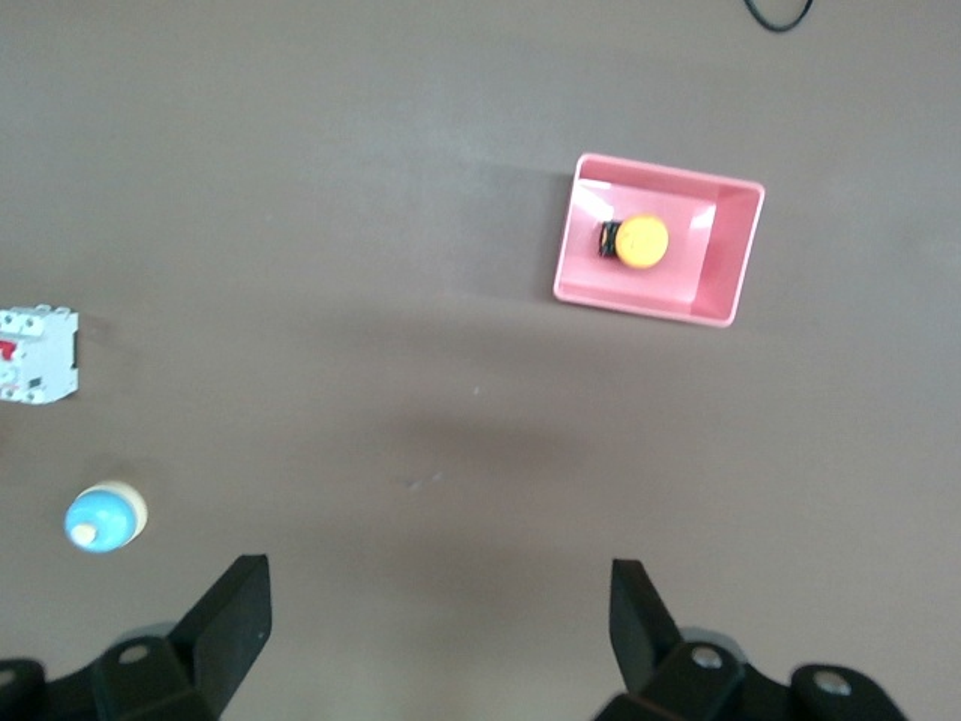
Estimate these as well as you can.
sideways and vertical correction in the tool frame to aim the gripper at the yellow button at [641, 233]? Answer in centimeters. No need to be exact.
13cm to the right, 12cm up
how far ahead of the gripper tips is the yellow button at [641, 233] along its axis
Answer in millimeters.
271mm
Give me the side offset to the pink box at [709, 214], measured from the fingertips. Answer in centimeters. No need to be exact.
21cm to the right
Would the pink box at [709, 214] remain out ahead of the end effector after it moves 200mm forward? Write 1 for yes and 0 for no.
1
